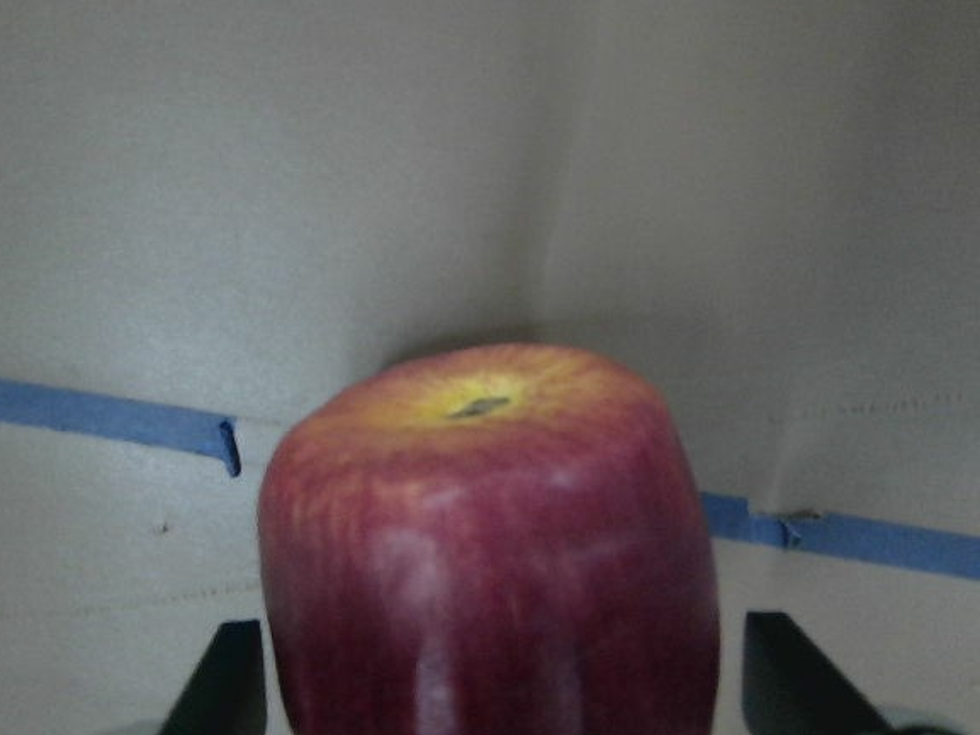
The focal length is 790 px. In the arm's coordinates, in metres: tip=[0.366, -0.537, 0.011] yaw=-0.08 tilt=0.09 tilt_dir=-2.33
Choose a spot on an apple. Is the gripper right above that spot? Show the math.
Apple: at (488, 552)
Going straight down, the gripper lands at: (497, 597)
Offset right in the picture ≈ -0.002 m
Offset up in the picture ≈ 0.037 m
Picture right, in the arm's axes = (cos(yaw), sin(yaw)) = (cos(-0.08), sin(-0.08)) = (0.997, -0.080)
Picture up, in the arm's axes = (-sin(yaw), cos(yaw)) = (0.080, 0.997)
Move = offset right * picture right + offset up * picture up = -0.002 * (0.997, -0.080) + 0.037 * (0.080, 0.997) = (0.001, 0.037) m
New position = tip + move = (0.366, -0.537) + (0.001, 0.037) = (0.367, -0.500) m
Distance to move = sqrt(0.001^2 + 0.037^2) = 0.037 m
Lined up (within 0.02 m)? 0.037 >= 0.02, so no
